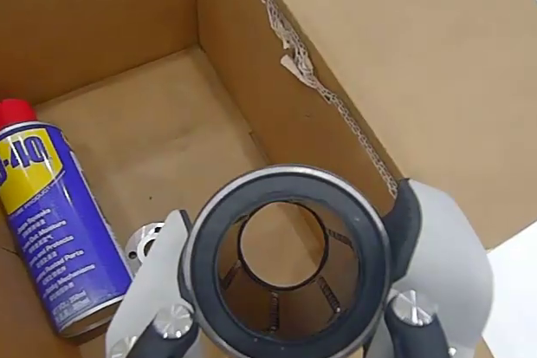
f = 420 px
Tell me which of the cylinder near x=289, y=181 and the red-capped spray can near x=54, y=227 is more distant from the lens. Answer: The red-capped spray can.
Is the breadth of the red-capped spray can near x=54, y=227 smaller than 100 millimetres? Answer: Yes.
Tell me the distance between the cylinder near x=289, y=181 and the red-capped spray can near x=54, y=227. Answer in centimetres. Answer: About 24.6 centimetres.
